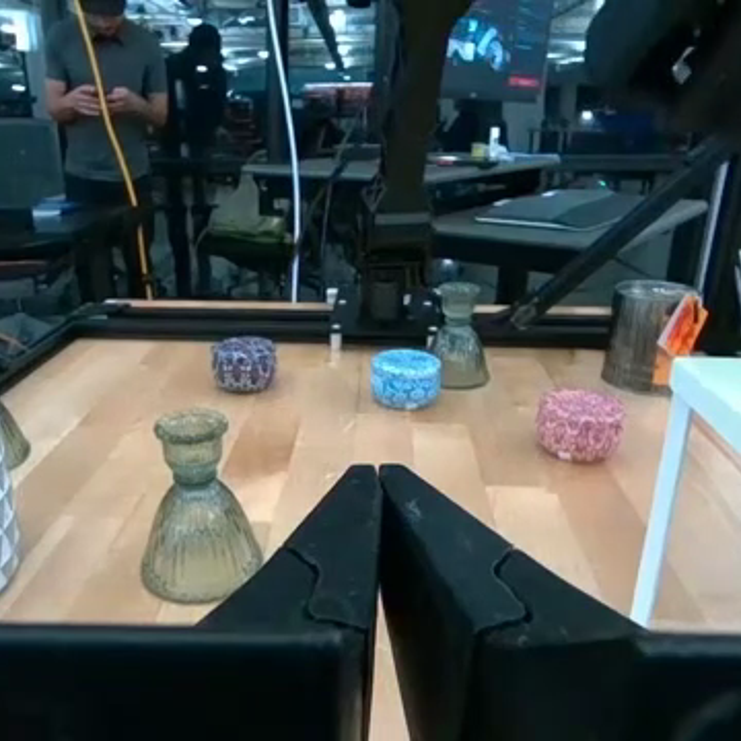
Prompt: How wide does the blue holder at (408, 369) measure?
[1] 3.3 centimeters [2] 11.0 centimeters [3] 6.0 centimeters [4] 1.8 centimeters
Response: [3] 6.0 centimeters

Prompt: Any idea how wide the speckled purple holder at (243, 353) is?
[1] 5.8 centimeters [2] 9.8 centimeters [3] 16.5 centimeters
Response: [1] 5.8 centimeters

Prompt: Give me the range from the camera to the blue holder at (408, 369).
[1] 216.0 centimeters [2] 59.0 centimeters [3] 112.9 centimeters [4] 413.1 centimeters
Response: [2] 59.0 centimeters

